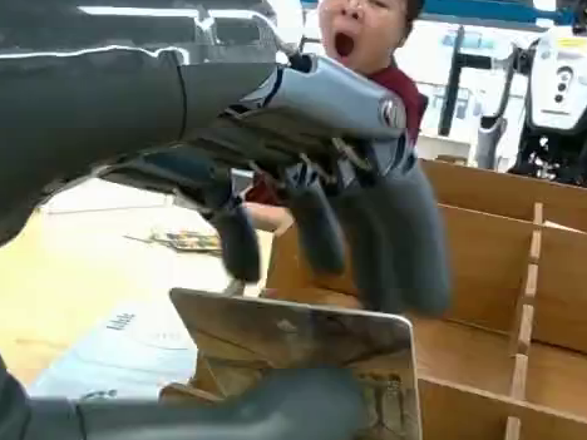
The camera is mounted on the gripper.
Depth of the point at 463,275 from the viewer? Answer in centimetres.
22.5 cm
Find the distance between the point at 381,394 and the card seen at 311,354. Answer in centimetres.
1.8 cm
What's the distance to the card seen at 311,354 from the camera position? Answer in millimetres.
115 mm
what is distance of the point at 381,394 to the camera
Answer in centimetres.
11.6 cm
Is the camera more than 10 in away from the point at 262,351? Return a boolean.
false
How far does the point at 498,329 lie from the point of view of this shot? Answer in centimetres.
22.2 cm
